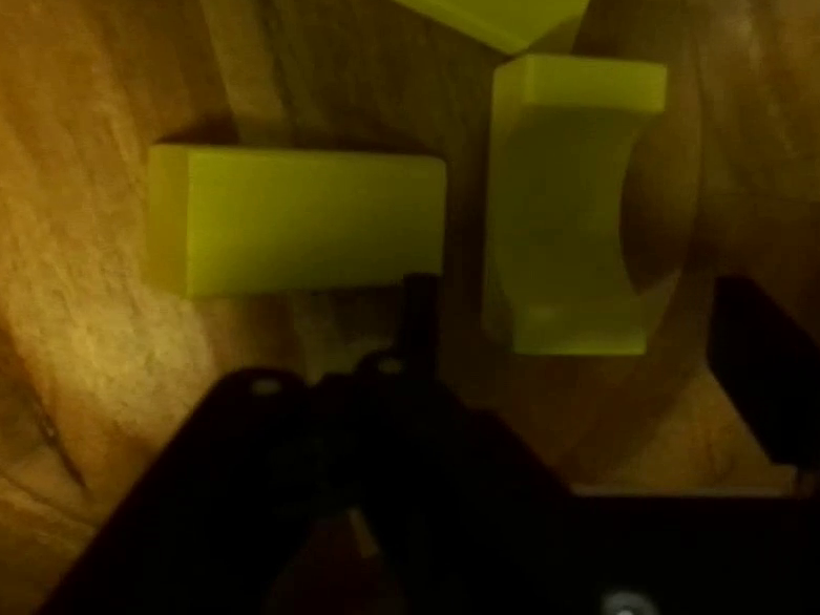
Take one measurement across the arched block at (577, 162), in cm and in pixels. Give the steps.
True size ≈ 6.2 cm
Edge pixels: (577, 58), (577, 355)
Size in the image = 355 - 58 = 297 px
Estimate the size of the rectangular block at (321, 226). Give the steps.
True size ≈ 6.3 cm
Edge pixels: (146, 218), (443, 233)
Size in the image = sqrt((443 - 146)^2 + (233 - 218)^2) = 297 px
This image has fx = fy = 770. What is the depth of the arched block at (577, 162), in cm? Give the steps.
Distance from the camera = focal length * true size / size in the image = 770 * 6.2 / 297 = 16.1 cm
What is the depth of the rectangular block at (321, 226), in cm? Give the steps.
Distance from the camera = focal length * true size / size in the image = 770 * 6.3 / 297 = 16.3 cm
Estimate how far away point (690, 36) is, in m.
0.182
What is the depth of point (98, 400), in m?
0.163
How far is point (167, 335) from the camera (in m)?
0.166
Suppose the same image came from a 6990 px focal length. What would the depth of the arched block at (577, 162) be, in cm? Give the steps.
Distance from the camera = focal length * true size / size in the image = 6990 * 6.2 / 297 = 145.9 cm
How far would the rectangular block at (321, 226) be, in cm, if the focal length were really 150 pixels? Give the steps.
Distance from the camera = focal length * true size / size in the image = 150 * 6.3 / 297 = 3.2 cm
